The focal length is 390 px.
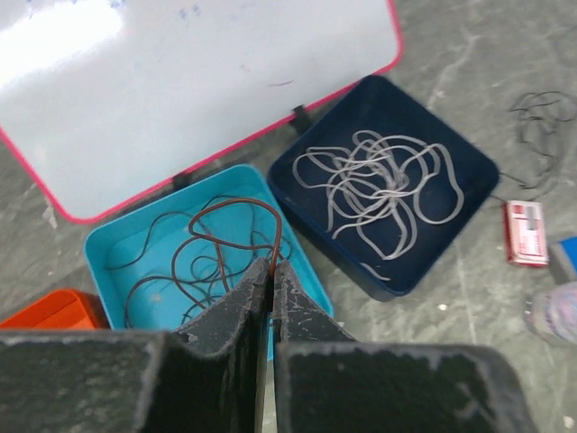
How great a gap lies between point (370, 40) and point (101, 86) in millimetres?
290

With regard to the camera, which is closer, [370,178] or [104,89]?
[104,89]

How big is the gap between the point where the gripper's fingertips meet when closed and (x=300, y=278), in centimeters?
27.3

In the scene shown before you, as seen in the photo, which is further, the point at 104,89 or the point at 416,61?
the point at 416,61

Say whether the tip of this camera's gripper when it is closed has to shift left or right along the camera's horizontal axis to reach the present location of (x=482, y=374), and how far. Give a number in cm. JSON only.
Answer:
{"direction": "right", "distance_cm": 2.2}

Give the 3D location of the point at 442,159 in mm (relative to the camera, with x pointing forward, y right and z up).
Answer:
(454, 180, 67)

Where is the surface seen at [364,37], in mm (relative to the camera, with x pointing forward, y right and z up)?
(436, 86, 201)

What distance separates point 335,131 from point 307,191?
85mm

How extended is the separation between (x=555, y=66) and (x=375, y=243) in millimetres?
360

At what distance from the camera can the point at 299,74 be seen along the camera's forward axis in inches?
16.74

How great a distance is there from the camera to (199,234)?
42.0 cm

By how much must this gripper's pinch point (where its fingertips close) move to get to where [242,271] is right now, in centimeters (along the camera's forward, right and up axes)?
(26.0, -4.2, -3.9)

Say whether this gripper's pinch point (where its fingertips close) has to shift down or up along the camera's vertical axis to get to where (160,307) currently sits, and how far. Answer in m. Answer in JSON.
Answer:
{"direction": "down", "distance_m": 0.075}

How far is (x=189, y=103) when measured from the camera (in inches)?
15.65

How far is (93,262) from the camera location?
364 millimetres

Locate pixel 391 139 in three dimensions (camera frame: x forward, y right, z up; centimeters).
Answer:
(46.7, 12.4, 9.2)

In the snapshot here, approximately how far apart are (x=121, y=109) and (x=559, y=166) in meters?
0.503

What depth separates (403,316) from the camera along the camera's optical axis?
0.407 meters

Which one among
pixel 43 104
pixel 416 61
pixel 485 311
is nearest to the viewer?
pixel 43 104

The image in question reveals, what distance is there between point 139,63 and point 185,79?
0.044 m

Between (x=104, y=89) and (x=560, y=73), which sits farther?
(x=560, y=73)

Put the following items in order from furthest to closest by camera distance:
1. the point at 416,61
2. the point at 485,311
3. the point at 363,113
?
the point at 416,61, the point at 363,113, the point at 485,311

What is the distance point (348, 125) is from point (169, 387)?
1.518 ft

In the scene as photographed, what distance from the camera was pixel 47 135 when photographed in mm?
365

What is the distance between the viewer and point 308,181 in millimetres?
447

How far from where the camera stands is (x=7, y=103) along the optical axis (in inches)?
13.61

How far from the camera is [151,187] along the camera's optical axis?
412 millimetres
